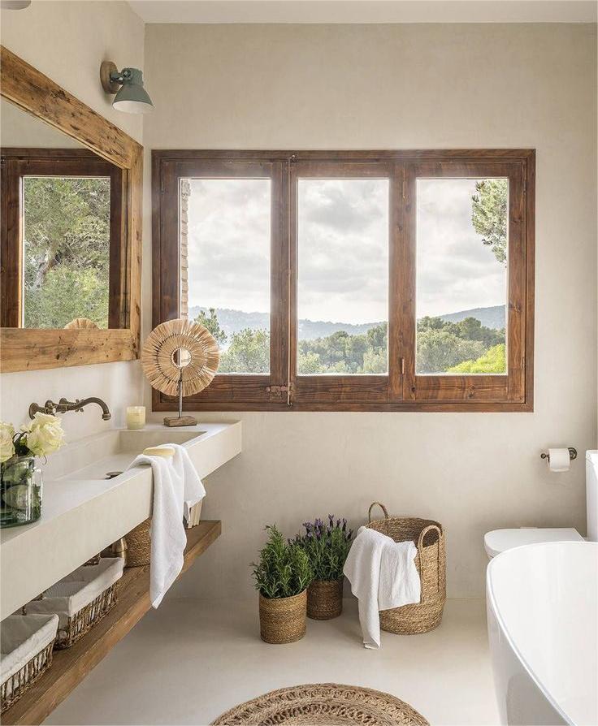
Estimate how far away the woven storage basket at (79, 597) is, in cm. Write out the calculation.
Opposite edges: (23, 611), (123, 559)
Real size ≈ 35.2 cm
Apparent size = √((123 − 23)² + (611 − 559)²) = 113 px
Focal length ≈ 620 px
Distance from the camera = focal length × real size ÷ apparent size = 620 × 35.2 ÷ 113 = 193.1 cm
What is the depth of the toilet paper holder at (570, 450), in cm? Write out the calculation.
Opposite edges: (540, 458), (577, 452)
Real size ≈ 18.6 cm
Apparent size = √((577 − 540)² + (458 − 452)²) = 37 px
Distance from the camera = focal length × real size ÷ apparent size = 620 × 18.6 ÷ 37 = 311.7 cm
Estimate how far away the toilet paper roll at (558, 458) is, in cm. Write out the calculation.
Opposite edges: (559, 448), (559, 472)
Real size ≈ 11.6 cm
Apparent size = 472 − 448 = 24 px
Distance from the camera = focal length × real size ÷ apparent size = 620 × 11.6 ÷ 24 = 299.7 cm
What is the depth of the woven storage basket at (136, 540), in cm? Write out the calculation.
Opposite edges: (143, 521), (143, 566)
Real size ≈ 17.5 cm
Apparent size = 566 − 521 = 45 px
Distance from the camera = focal length × real size ÷ apparent size = 620 × 17.5 ÷ 45 = 241.1 cm
